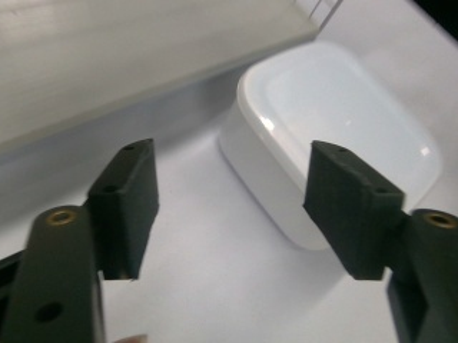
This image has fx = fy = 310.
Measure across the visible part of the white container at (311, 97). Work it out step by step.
Physical size ≈ 12.0 cm
Edges: (262, 205), (382, 87)
Apparent size = √((382 - 262)² + (205 - 87)²) = 168 px
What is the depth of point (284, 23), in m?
0.304
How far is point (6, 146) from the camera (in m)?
0.179
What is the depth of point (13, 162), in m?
0.187
